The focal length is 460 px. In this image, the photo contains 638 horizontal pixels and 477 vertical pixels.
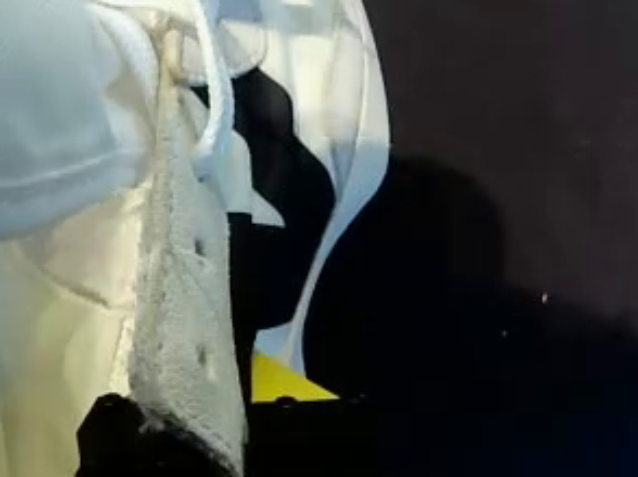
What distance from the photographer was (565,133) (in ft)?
0.56

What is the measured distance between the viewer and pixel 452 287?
0.17 meters

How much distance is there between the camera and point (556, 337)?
17.0 cm

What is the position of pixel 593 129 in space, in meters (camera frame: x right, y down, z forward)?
(0.121, -0.042, 0.168)

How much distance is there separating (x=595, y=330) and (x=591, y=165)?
0.07 m

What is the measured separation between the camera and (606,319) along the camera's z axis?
0.552 ft

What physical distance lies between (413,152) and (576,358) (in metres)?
0.11

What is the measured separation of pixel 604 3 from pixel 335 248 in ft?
0.57

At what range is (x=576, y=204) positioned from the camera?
0.17 meters

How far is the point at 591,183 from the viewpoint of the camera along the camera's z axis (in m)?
0.17

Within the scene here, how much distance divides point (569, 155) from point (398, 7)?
0.09m

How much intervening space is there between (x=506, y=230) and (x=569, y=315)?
1.86 inches

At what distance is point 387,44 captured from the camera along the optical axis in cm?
17.2

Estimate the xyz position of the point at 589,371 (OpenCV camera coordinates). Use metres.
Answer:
(0.120, 0.060, 0.169)

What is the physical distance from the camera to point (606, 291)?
16.8 centimetres

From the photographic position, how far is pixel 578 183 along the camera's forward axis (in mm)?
169

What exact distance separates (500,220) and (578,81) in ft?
0.24

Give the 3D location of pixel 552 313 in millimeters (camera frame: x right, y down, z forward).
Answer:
(97, 33, 170)
